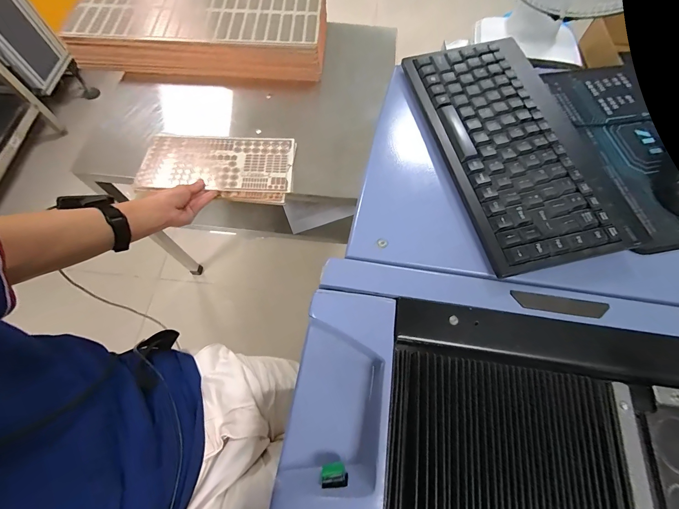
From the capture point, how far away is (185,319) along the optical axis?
1.22 metres

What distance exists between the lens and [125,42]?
2.418 ft

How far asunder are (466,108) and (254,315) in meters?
1.10

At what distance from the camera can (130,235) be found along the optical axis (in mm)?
480

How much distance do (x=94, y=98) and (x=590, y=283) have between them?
87.82 inches

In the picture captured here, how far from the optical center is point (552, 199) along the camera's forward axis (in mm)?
298

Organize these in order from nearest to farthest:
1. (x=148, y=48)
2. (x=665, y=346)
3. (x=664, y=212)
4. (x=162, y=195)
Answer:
1. (x=665, y=346)
2. (x=664, y=212)
3. (x=162, y=195)
4. (x=148, y=48)

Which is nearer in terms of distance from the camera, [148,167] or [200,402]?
[200,402]

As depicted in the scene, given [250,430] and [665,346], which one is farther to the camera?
[250,430]

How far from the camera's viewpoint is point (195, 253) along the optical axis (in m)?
1.26

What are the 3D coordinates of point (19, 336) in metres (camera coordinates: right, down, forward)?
(-0.283, 0.073, 0.272)

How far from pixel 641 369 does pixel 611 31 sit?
41.47 inches

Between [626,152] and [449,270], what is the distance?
0.868 ft

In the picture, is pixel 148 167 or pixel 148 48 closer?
pixel 148 167

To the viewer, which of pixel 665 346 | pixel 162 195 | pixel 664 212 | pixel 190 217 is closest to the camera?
pixel 665 346

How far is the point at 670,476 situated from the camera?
23.0cm

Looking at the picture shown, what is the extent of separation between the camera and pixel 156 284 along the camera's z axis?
1.21m

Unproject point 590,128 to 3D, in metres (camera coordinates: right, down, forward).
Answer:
(0.296, -0.148, 0.363)

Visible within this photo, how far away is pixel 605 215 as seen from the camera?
289 millimetres

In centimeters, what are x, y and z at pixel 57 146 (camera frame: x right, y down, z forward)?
(-139.8, -53.6, 152.6)

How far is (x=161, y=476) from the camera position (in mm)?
353

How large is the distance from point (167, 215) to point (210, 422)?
339 millimetres

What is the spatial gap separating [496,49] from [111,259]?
1.31 meters
